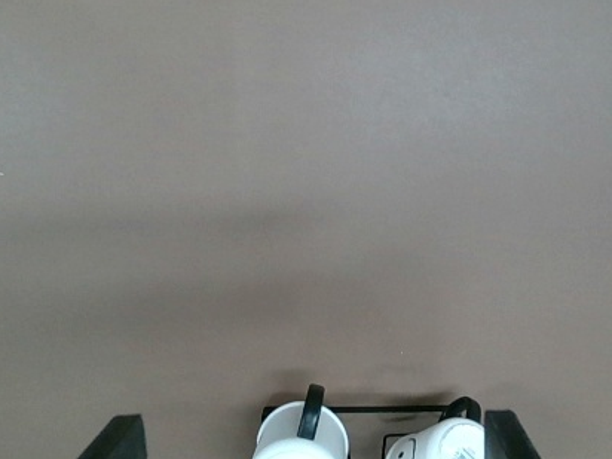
At what distance from the camera does the spot at (536, 311) appear? No need to be exact. Answer in a sentence. Measured from the camera, the spot at (536, 311) is 63 cm away.
Looking at this photo, what's the depth of the spot at (189, 34)? No need to be exact. Answer in a sentence. From the lens, the spot at (189, 34) is about 60 cm away.
In this picture, how far from the camera is the spot at (122, 0)? No need to be exact. Answer in a sentence. In this image, the depth of the spot at (122, 0) is roughly 60 cm.
